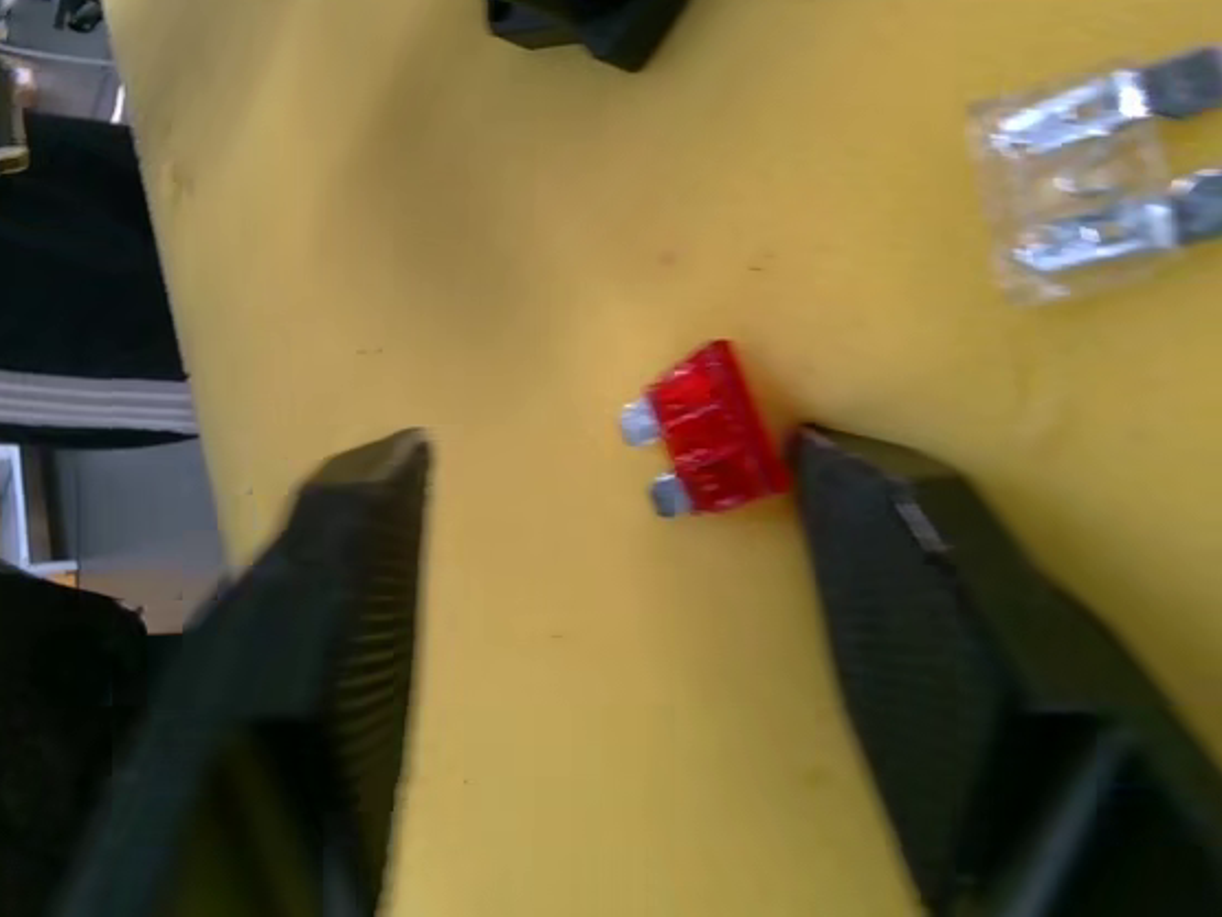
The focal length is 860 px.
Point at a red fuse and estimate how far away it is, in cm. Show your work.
Position in the image: (697, 410)
Endpoints: (668, 371), (731, 509)
Size in the image = sqrt((731 - 668)^2 + (509 - 371)^2) = 152 px
True size: about 1.9 cm
Depth = focal length * true size / size in the image = 860 * 1.9 / 152 = 10.8 cm
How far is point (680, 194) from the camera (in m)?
0.110
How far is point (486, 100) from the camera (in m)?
0.143
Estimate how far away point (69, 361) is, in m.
0.880
